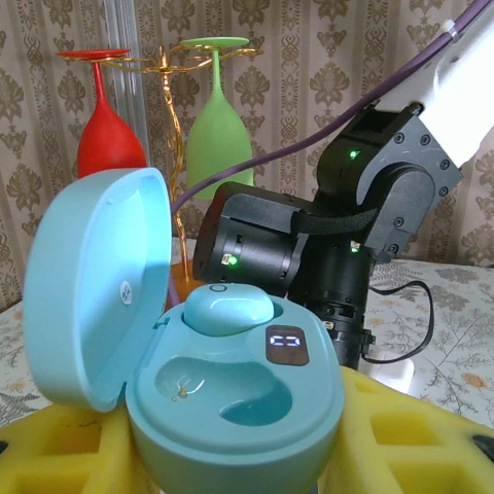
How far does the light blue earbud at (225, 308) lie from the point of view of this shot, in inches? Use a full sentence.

The light blue earbud at (225, 308) lies at roughly 3 in from the camera.

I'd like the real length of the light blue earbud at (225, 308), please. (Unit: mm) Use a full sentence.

The longest measurement of the light blue earbud at (225, 308) is around 20 mm.

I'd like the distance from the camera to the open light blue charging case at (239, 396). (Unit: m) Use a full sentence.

The z-distance from the camera to the open light blue charging case at (239, 396) is 0.07 m.

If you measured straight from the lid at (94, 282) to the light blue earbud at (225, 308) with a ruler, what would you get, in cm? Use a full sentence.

As the crow flies, the lid at (94, 282) to the light blue earbud at (225, 308) is 3 cm.

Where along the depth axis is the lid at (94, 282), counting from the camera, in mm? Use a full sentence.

The range from the camera to the lid at (94, 282) is 71 mm.

